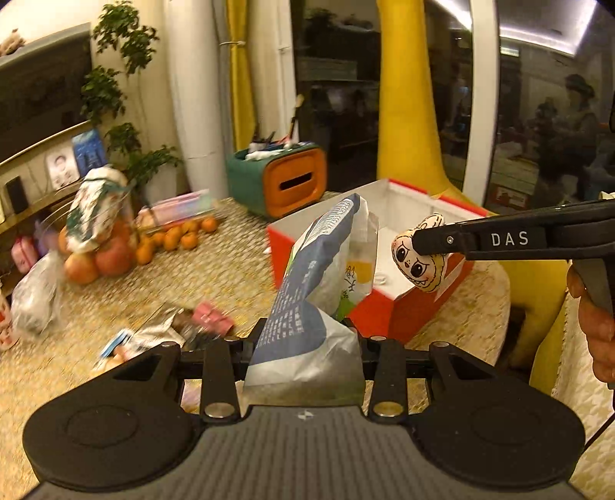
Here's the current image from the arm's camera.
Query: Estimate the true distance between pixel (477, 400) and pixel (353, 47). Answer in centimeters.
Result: approx. 240.0 cm
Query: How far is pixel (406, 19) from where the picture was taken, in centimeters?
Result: approx. 46.0 cm
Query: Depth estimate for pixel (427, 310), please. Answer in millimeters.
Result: approx. 331 mm
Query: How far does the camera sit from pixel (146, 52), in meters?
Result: approx. 1.177 m
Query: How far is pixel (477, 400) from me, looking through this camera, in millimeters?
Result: approx. 57 mm
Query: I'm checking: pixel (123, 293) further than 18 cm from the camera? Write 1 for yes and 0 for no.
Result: 1
